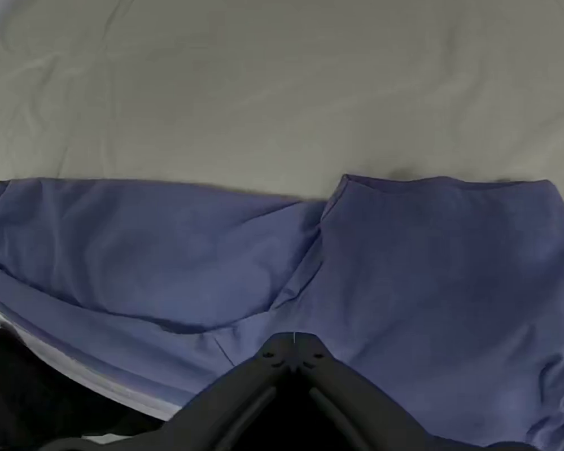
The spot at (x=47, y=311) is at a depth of 0.22 meters.
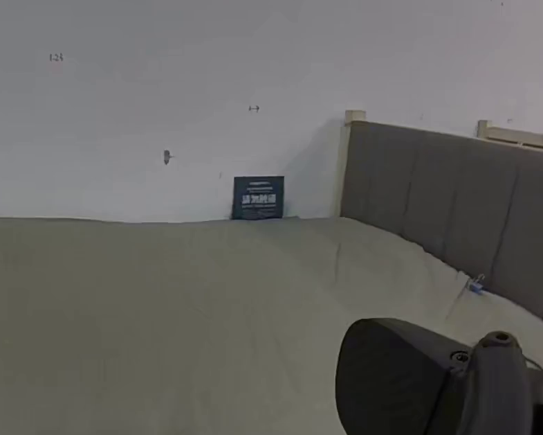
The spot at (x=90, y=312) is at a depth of 0.60 meters.
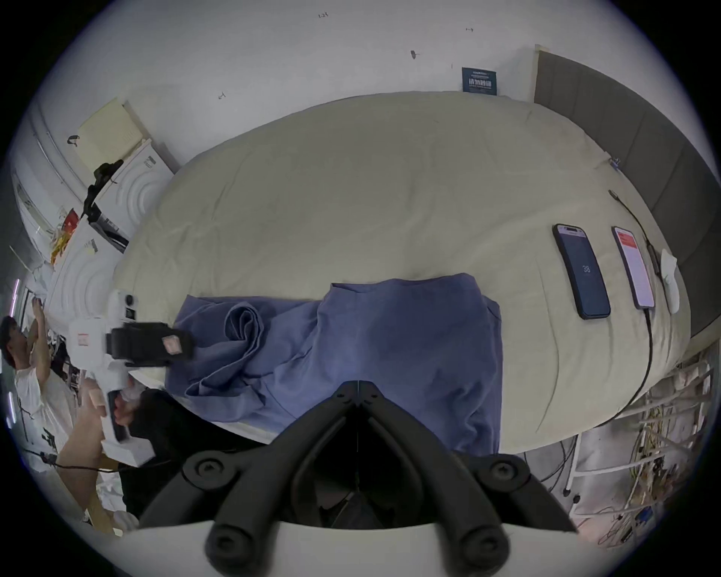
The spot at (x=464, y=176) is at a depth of 0.30 meters.
